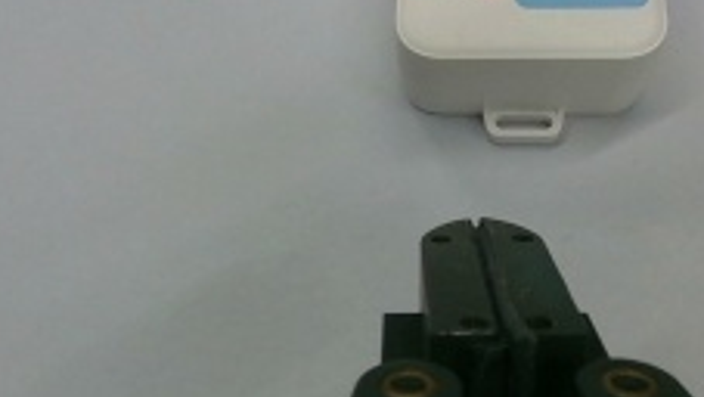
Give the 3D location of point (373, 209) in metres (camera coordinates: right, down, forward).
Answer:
(0.007, 0.003, 0.189)

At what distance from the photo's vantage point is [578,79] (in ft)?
0.569

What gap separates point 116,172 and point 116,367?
2.28 inches

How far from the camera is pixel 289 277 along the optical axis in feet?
0.601

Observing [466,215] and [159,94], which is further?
[159,94]

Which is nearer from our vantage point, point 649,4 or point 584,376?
point 584,376

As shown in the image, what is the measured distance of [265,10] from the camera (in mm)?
224

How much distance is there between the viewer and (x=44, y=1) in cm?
23.8

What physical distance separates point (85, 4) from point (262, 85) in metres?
0.071

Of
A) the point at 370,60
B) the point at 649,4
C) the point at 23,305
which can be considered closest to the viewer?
the point at 649,4

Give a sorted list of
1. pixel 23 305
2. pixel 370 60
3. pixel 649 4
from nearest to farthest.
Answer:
pixel 649 4, pixel 23 305, pixel 370 60

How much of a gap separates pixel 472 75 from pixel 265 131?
0.065 metres

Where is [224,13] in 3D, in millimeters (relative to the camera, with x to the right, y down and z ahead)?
(-40, -59, 225)

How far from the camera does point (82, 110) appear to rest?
0.216m

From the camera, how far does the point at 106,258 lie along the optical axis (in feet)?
0.633

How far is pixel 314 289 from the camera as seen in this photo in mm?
181

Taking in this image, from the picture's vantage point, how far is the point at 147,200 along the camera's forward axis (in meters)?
0.199

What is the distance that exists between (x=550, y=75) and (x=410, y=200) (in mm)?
50

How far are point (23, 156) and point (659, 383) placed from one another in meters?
0.196

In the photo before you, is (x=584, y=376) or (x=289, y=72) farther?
(x=289, y=72)

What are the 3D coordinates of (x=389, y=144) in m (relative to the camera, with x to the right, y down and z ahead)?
(0.011, -0.016, 0.197)

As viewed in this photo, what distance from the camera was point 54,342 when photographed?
7.26 inches

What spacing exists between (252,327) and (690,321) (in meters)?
0.113
